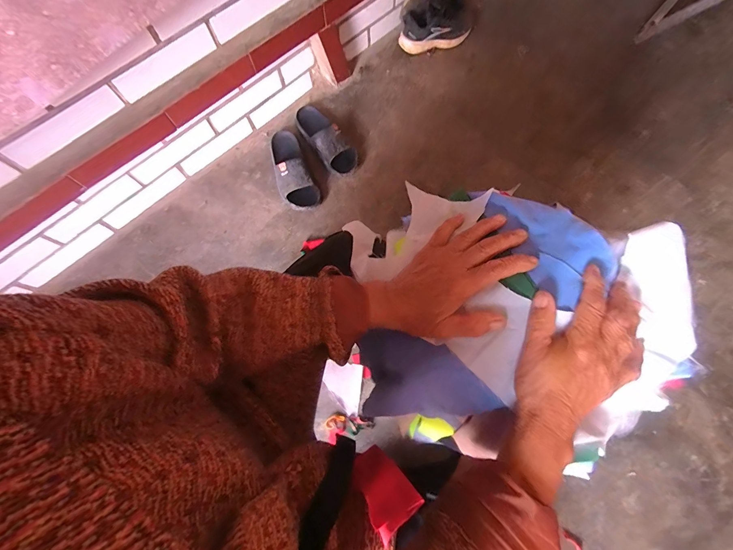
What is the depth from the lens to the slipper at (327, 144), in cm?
97.3
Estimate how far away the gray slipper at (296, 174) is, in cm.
95.7
